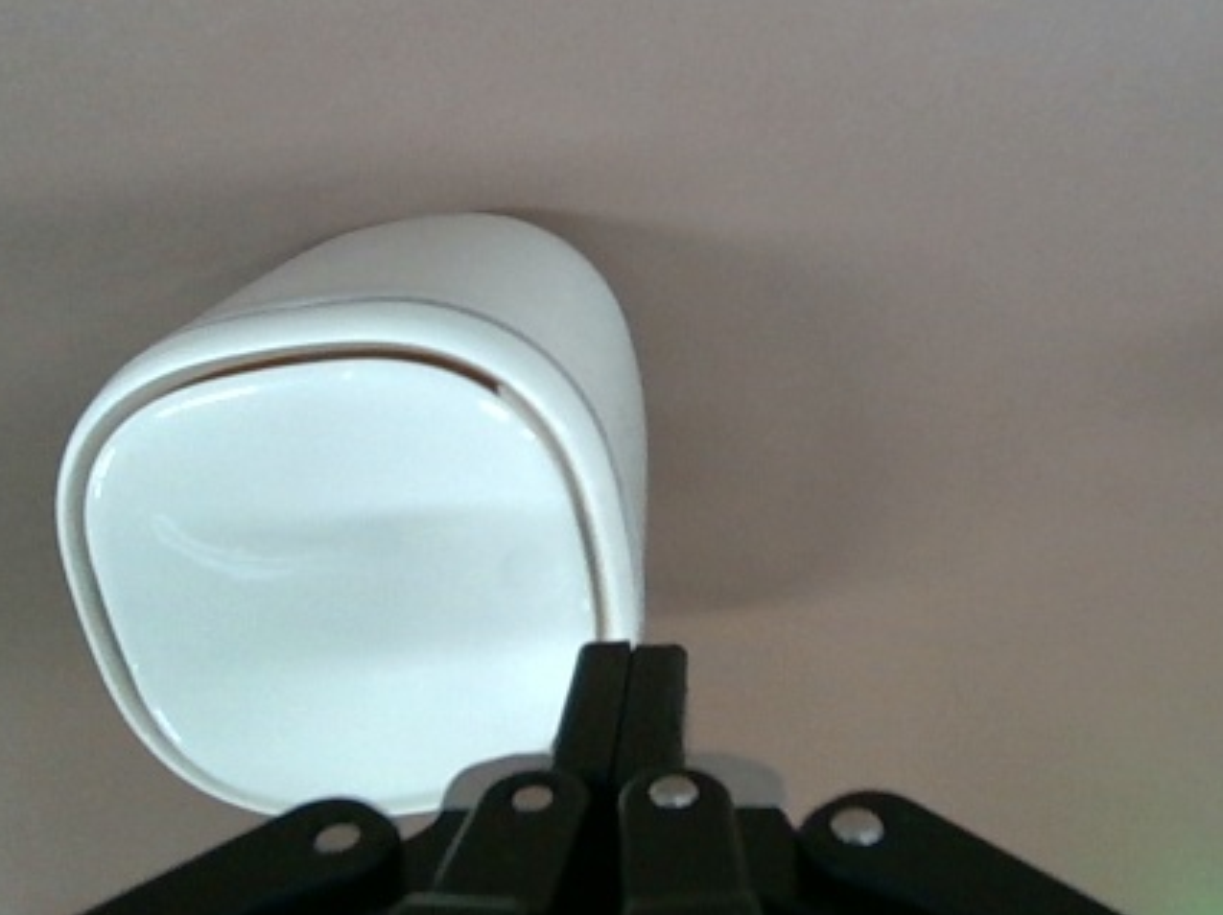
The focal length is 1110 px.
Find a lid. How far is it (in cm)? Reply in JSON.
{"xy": [338, 553], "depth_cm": 24.6}
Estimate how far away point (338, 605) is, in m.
0.250
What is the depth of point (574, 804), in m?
0.110
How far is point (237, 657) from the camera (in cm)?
25.5
